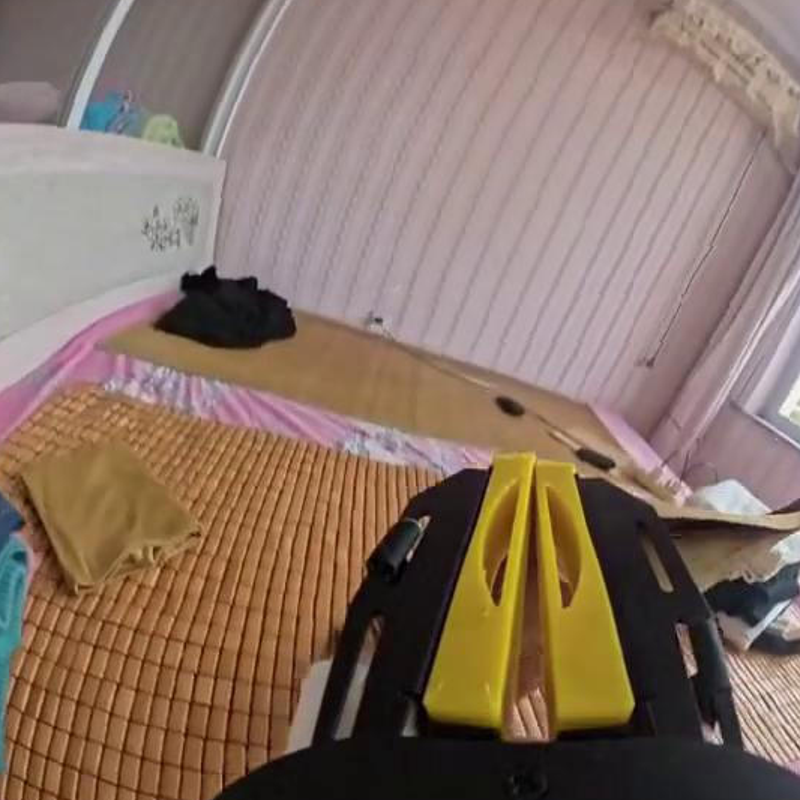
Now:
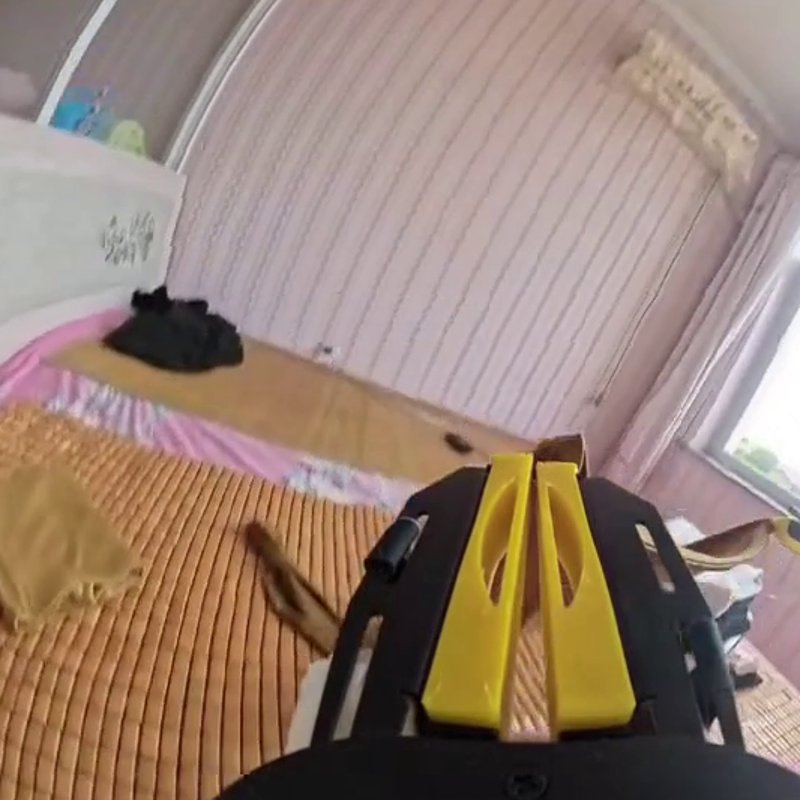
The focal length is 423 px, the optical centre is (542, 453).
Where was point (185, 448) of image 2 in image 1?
[241, 417]
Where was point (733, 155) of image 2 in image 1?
[779, 109]
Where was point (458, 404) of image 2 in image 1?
[510, 367]
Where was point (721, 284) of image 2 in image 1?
[773, 242]
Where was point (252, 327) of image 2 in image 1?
[303, 301]
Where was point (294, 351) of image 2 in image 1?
[346, 322]
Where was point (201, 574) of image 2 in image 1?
[258, 533]
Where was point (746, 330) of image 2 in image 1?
out of view
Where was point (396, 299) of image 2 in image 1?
[444, 266]
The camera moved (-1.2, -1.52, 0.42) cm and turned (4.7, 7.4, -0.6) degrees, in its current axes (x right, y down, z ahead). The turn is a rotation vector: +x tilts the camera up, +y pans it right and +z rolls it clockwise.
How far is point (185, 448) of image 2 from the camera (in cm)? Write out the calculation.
Same point in image 1: (241, 417)
Lens distortion: too large to triangulate
Depth by eye ≈ 80.8 cm
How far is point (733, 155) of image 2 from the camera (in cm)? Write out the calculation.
Same point in image 1: (779, 109)
Lens distortion: too large to triangulate
Depth by eye ≈ 221.1 cm
